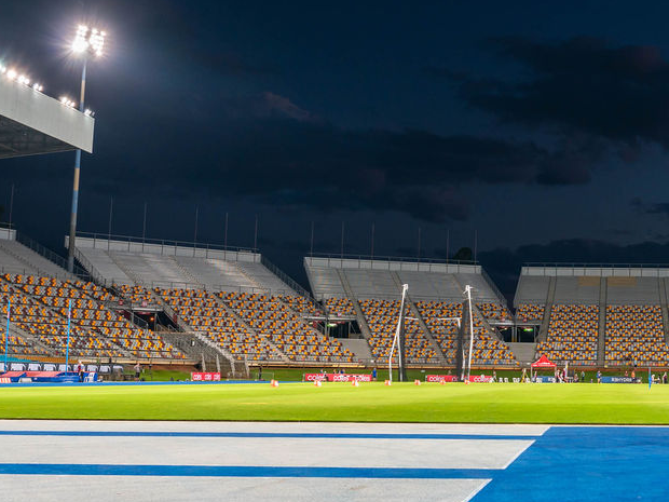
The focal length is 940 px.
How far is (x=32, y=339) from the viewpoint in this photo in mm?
67256

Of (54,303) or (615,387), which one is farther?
(54,303)

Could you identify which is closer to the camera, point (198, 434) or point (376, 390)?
point (198, 434)

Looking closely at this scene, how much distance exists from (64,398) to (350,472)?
81.4 feet

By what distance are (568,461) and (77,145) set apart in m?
55.7

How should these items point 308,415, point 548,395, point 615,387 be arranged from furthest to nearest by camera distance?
point 615,387 > point 548,395 > point 308,415

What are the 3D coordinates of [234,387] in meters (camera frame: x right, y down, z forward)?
(-5.60, 7.84, 55.69)

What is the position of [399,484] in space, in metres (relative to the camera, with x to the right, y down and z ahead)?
(0.80, 2.82, 11.38)

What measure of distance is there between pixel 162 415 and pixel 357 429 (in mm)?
7092

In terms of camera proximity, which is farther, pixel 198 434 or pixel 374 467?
pixel 198 434

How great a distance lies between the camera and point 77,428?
21.6m

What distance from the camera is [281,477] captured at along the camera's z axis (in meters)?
12.2

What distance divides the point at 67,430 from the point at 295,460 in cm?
818

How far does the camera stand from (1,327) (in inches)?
2627

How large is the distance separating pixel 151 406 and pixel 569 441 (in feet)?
53.8

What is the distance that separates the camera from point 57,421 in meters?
23.6

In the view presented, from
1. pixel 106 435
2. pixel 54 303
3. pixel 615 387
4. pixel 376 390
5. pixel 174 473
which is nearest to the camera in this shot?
pixel 174 473

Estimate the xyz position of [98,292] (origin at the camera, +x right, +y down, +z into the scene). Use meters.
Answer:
(-19.57, 3.43, 82.95)

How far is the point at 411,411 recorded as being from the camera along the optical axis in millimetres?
27273

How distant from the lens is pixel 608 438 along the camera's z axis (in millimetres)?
17737

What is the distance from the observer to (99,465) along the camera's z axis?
13.8m

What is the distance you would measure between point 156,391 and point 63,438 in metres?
28.1

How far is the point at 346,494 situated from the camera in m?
10.5
